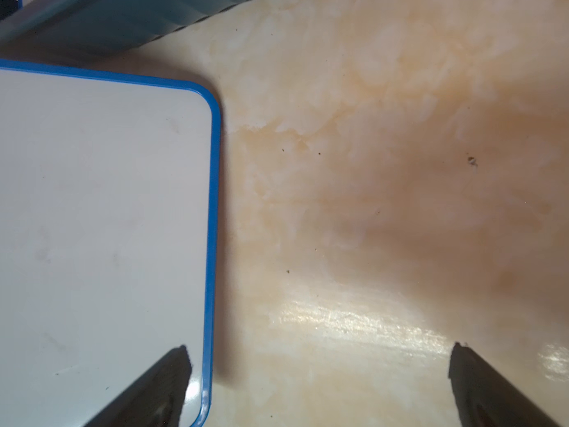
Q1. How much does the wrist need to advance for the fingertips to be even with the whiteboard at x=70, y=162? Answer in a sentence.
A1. For the fingertips to be even with the whiteboard at x=70, y=162, the arm must advance 9.7 centimeters.

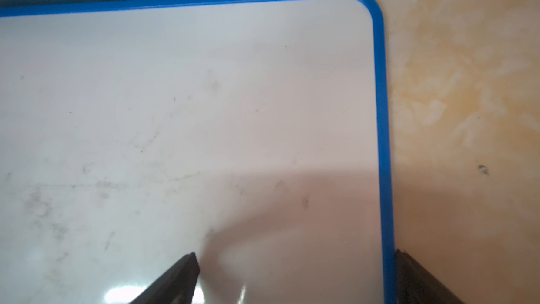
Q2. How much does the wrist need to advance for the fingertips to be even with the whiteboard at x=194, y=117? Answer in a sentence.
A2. For the fingertips to be even with the whiteboard at x=194, y=117, the arm must advance 4.7 centimeters.

